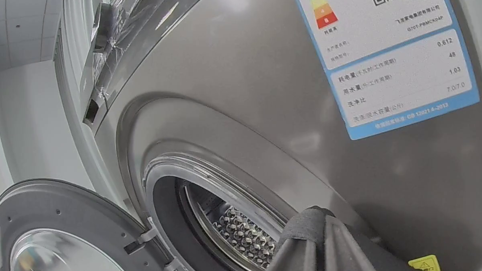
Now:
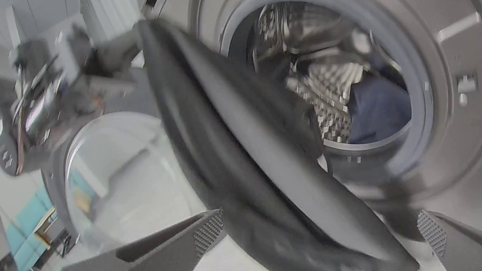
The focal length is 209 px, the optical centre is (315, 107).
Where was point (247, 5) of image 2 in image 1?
[159, 169]
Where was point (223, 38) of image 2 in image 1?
[146, 186]
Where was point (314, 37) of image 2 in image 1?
hidden
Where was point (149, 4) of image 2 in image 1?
[88, 118]
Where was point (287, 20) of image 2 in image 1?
hidden
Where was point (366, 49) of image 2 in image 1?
hidden
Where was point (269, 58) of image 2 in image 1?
hidden
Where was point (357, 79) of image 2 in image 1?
hidden
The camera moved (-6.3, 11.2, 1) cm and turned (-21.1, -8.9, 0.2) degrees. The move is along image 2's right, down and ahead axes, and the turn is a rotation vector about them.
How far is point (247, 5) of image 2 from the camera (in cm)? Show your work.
In image 1: (159, 169)
Lens distortion: too large to triangulate
Depth by eye ~ 22.9 cm
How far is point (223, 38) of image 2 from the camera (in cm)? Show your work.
In image 1: (146, 186)
Lens distortion: too large to triangulate
Depth by eye ~ 28.1 cm
